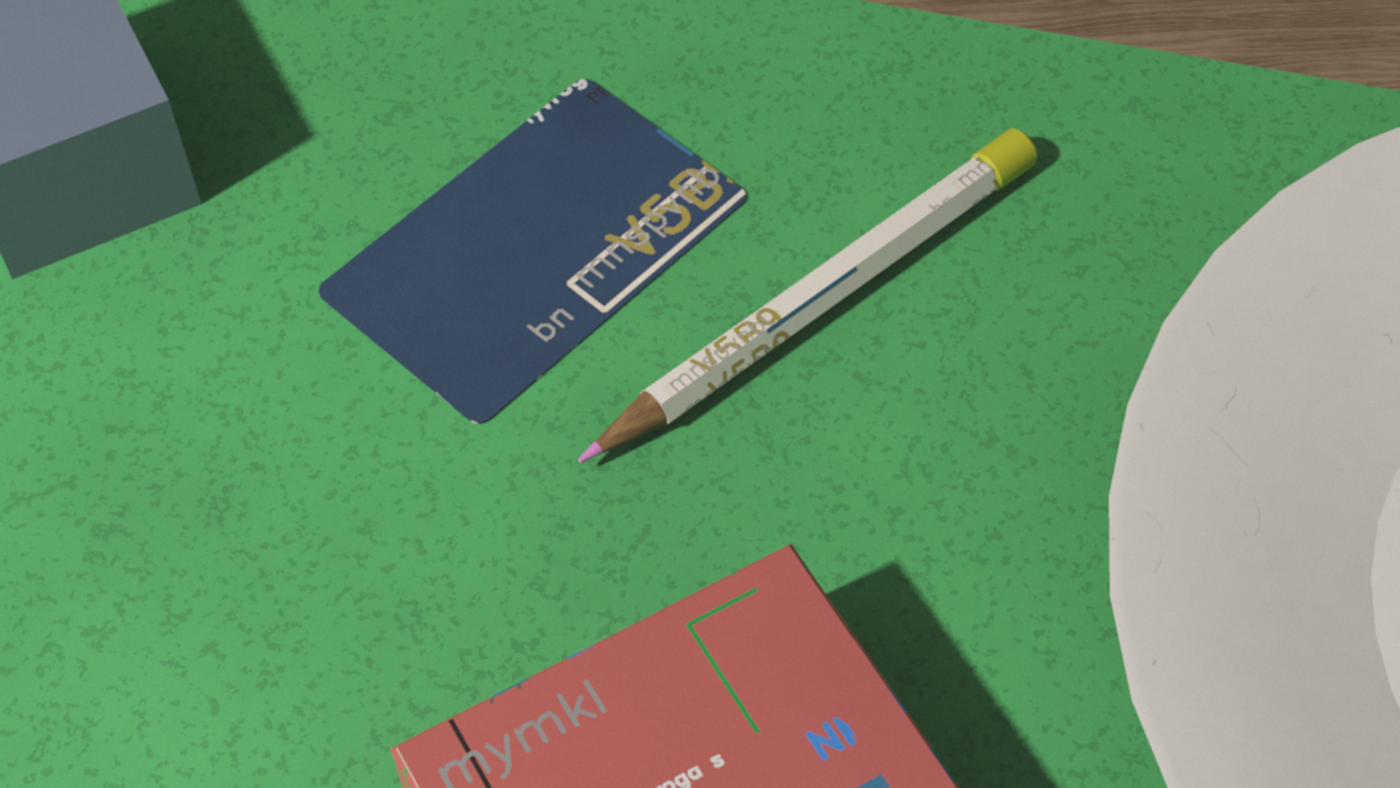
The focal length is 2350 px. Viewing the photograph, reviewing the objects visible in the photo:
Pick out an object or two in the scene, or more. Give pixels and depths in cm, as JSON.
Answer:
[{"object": "card", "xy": [531, 249], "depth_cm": 53.1}]

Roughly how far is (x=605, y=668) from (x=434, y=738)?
0.112 ft

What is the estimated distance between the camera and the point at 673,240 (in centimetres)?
53.1

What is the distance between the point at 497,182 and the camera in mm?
542

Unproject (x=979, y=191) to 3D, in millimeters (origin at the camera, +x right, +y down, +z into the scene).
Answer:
(63, -46, 530)

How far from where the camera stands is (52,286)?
0.529 metres

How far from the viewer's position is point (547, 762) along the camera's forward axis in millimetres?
431

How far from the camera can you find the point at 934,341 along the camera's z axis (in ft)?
1.691

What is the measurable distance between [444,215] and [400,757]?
0.150 metres

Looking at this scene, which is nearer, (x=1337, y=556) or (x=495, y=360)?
(x=1337, y=556)

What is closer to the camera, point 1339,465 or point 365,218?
point 1339,465

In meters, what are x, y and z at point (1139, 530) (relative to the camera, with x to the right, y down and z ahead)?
(0.087, 0.027, 0.465)

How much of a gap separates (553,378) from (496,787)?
0.113 meters

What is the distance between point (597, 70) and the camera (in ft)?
1.842

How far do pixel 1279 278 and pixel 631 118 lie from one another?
0.153 meters

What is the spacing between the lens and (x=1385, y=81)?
174.4cm

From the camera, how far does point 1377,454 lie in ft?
1.609
